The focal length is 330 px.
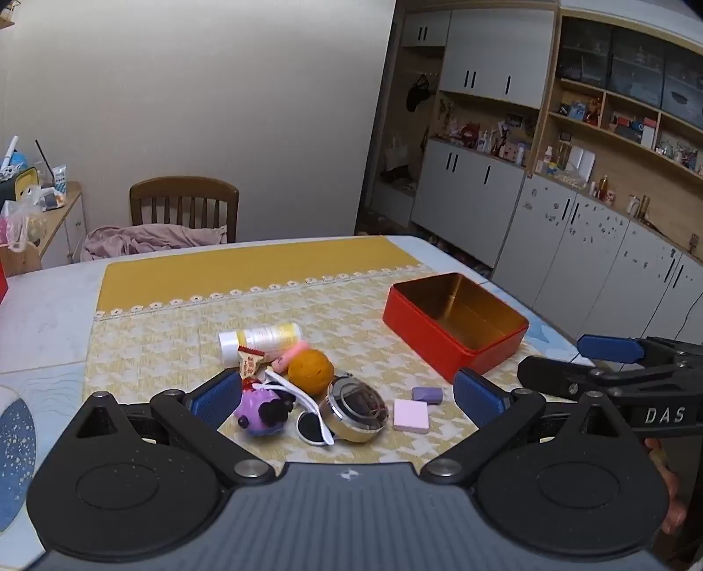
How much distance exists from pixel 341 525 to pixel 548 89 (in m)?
2.560

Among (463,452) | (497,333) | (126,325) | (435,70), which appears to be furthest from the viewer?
(435,70)

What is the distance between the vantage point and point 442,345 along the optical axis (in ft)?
1.436

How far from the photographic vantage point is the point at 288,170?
1.353 m

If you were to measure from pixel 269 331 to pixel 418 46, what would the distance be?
3.221m

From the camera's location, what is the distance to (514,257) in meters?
2.172

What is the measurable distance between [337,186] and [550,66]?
1.798 m

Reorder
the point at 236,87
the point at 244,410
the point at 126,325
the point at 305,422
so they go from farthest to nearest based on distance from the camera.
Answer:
the point at 236,87
the point at 126,325
the point at 305,422
the point at 244,410

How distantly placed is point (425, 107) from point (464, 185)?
110.9 cm

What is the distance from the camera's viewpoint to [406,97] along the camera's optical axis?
2970 mm

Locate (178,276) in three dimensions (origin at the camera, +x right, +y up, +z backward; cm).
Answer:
(-31.3, 3.0, -54.9)

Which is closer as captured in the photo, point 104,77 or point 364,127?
point 104,77

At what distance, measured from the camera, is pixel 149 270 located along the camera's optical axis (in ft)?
1.803

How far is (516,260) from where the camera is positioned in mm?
2168

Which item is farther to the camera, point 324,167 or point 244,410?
point 324,167

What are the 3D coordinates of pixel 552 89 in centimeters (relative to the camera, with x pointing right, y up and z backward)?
(141.6, 141.5, -162.5)

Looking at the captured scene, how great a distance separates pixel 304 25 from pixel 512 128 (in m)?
1.976

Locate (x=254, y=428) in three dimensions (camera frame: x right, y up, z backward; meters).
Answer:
(-0.092, -0.132, -0.294)

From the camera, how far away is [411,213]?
2.995 metres

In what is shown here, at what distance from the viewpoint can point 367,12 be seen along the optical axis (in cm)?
109.6

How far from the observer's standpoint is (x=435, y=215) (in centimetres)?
276.0

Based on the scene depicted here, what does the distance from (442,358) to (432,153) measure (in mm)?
2617

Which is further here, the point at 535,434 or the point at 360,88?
the point at 360,88
